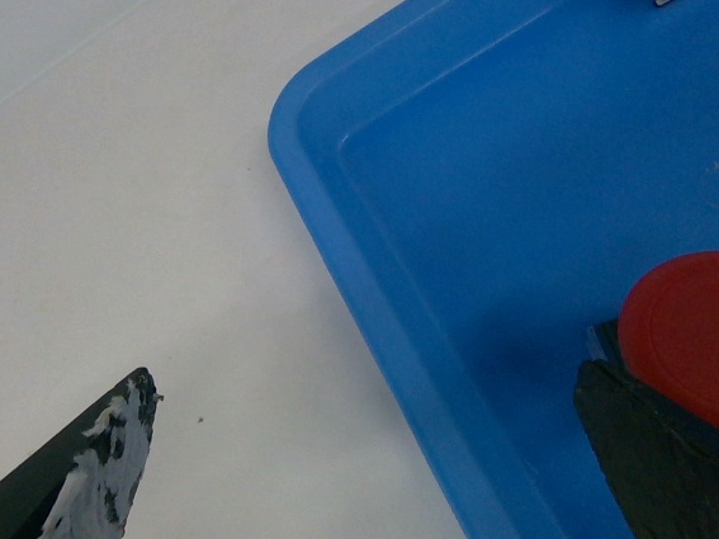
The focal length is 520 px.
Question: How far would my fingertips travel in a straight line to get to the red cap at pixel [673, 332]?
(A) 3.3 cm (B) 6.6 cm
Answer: B

